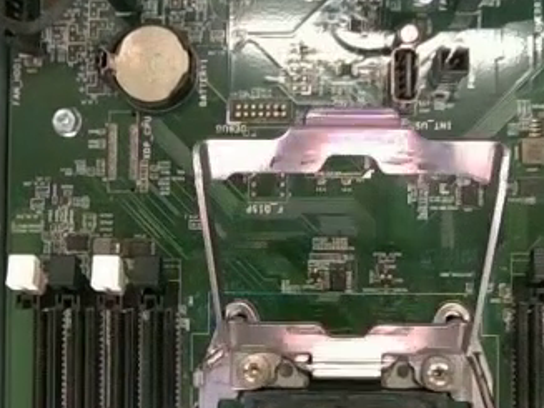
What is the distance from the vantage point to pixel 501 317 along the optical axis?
0.165 meters

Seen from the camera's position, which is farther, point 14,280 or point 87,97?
point 87,97

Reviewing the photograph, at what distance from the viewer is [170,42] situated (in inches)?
6.89

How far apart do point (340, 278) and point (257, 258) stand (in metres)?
0.022

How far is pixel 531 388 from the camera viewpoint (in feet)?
0.529

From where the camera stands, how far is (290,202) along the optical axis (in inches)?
6.84

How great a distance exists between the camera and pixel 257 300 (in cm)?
17.2

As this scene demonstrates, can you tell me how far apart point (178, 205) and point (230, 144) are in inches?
2.11

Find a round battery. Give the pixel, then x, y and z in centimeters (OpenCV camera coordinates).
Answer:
[153,64], at (-3.0, -3.6, 17.5)

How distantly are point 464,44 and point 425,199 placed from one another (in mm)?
42

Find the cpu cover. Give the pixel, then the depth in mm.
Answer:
(353,137), 123 mm

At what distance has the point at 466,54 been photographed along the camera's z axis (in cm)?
16.4

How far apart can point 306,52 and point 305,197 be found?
38 mm

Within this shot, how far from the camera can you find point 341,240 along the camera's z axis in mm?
172

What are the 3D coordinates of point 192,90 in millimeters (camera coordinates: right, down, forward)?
(-21, -30, 179)

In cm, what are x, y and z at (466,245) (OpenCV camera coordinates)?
(5.1, 1.1, 16.8)

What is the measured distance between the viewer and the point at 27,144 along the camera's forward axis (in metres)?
0.182
